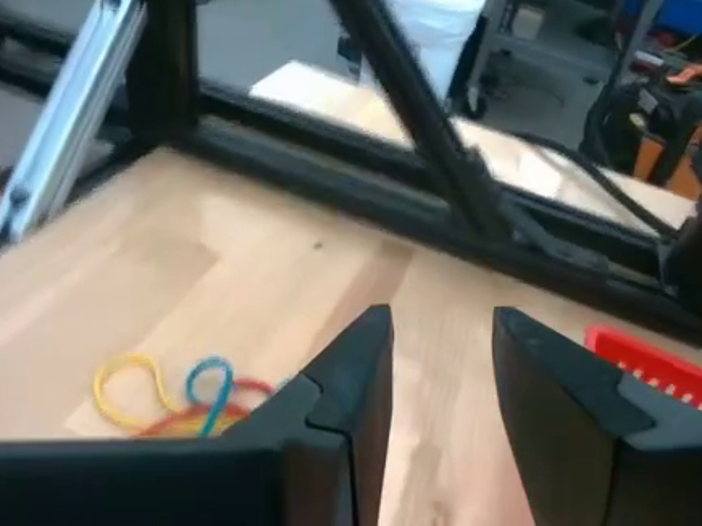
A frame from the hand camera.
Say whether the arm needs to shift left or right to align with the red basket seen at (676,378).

right

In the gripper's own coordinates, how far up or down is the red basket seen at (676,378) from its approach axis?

down: 0.072 m

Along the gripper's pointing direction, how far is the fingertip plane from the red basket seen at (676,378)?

0.082 m

